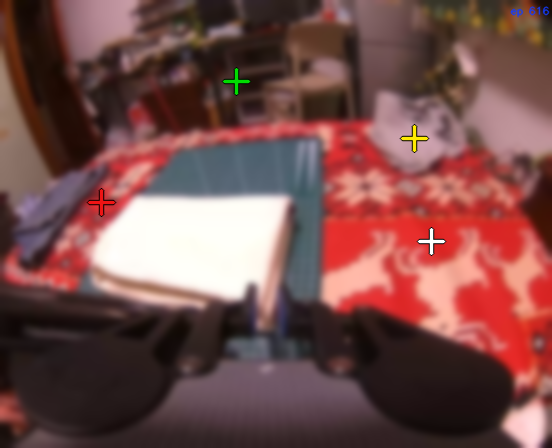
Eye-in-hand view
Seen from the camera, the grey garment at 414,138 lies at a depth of 13.8 in.
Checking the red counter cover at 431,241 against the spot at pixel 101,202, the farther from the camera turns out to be the spot at pixel 101,202.
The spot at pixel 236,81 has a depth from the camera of 66.6 in.
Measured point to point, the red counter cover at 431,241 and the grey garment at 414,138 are 8.3 in apart.
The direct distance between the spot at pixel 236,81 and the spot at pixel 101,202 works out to 65.0 in.
